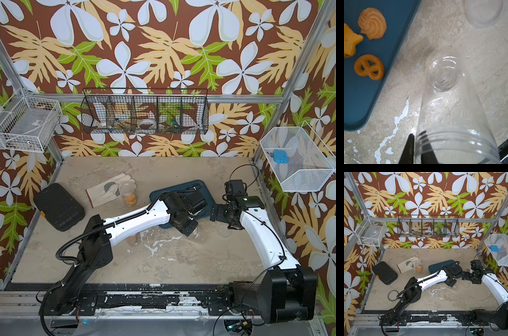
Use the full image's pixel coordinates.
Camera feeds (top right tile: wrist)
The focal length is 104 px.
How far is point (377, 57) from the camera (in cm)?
17.2
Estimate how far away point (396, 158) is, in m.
0.208
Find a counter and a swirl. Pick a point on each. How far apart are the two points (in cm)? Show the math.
Counter: pixel (494, 70), depth ≈ 18.6 cm
Swirl: pixel (372, 23), depth ≈ 15.1 cm
Offset across the image ≈ 21.2 cm
Depth offset = 18.6 - 15.1 = 3.5 cm
Total distance = √(offset across the image² + depth offset²) = √(21.2² + 3.5²) = 21.5 cm
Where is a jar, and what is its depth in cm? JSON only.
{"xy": [454, 115], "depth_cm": 19.7}
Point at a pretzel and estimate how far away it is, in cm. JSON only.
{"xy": [369, 68], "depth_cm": 16.7}
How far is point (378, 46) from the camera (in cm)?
16.9
